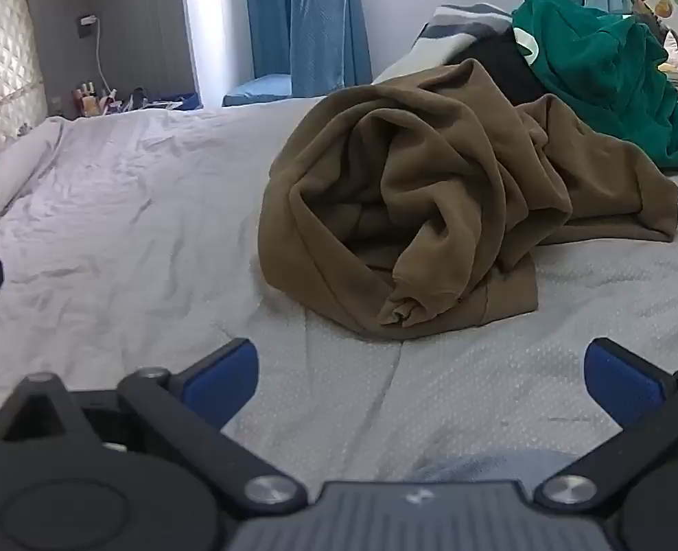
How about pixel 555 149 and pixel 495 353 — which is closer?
pixel 495 353

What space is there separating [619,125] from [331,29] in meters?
1.618

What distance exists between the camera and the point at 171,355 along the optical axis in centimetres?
50.8

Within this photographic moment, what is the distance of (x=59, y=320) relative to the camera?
0.577 meters

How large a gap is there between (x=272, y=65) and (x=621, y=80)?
7.399 feet

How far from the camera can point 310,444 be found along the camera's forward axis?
0.386 meters

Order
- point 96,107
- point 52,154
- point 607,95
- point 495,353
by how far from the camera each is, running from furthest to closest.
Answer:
point 96,107, point 52,154, point 607,95, point 495,353

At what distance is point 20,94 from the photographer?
1.372m

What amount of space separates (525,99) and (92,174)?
2.943ft

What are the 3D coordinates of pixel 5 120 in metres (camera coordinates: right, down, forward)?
(-1.094, -0.446, 1.311)

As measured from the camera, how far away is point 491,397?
14.91 inches

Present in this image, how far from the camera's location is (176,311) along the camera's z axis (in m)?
0.571

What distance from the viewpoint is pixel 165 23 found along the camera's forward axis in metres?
1.728

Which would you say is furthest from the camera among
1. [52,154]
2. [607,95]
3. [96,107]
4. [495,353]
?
[96,107]

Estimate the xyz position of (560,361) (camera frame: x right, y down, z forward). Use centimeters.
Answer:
(18.4, 7.7, 39.5)

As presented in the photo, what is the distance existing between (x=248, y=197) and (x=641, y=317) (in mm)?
601

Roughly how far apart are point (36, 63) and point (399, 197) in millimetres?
1634

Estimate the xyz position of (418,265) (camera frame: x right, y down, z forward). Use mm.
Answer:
(67, -8, 428)

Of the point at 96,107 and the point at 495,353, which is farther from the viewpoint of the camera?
the point at 96,107

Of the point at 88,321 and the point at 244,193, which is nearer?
the point at 88,321

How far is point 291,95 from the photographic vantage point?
199.1 centimetres

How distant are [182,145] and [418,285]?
32.26 inches

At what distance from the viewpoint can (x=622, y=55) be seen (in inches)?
24.65
